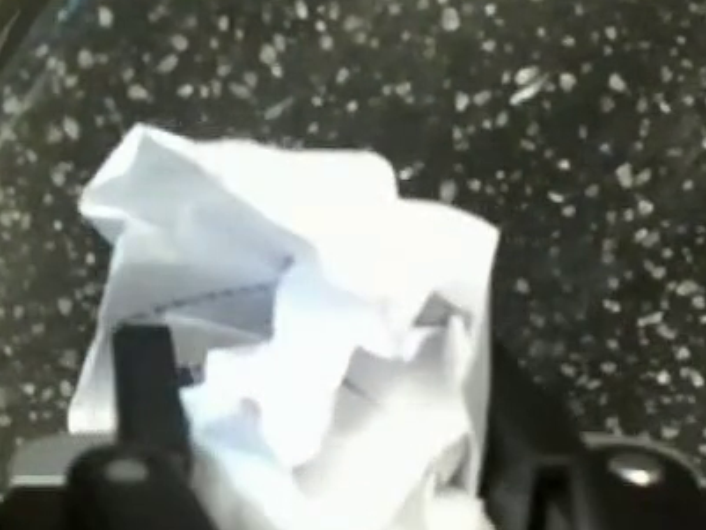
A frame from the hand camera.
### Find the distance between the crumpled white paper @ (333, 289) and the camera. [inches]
about 6.1 in

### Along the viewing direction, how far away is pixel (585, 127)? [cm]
about 17.9 cm

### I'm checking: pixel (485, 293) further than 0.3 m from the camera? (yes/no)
no

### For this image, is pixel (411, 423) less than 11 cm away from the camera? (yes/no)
no

